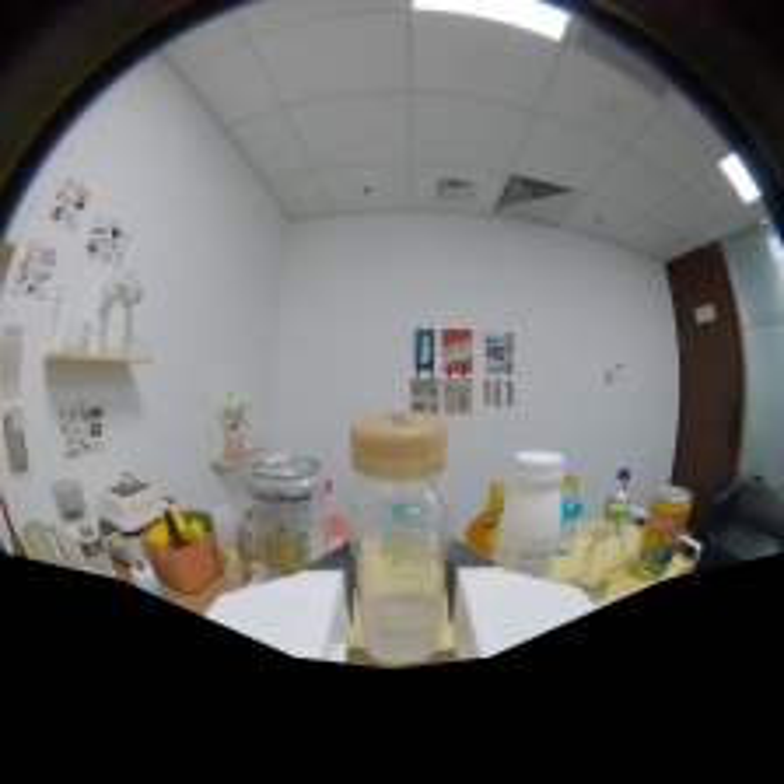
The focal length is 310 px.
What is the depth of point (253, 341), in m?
1.684
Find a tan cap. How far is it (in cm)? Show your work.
Pixel: (383, 446)
Opposite edges: (351, 446), (446, 446)
Size in the image = 446 - 351 = 95 px
Physical size ≈ 2.9 cm
Distance from the camera = focal length * physical size / size in the image = 310 * 2.9 / 95 = 9.5 cm
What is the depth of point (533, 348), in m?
1.974
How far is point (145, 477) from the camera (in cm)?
78.6
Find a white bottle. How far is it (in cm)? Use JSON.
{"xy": [530, 533], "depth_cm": 18.8}
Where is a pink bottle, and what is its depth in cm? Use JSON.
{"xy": [337, 526], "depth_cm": 31.2}
